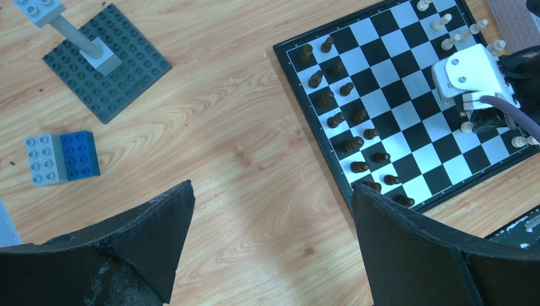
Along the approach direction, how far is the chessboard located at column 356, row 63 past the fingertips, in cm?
28.7 cm.
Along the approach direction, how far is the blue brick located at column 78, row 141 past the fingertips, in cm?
16.7 cm.
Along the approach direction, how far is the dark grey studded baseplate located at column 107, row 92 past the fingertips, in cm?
23.5 cm.
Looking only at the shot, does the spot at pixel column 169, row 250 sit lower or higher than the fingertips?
Lower.
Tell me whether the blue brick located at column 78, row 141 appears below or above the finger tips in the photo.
Above.
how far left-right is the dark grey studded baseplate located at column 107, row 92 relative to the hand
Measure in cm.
Left 23.9 cm.
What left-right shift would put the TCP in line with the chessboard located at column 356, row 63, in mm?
Right 123 mm.
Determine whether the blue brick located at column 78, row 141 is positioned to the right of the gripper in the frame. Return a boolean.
False
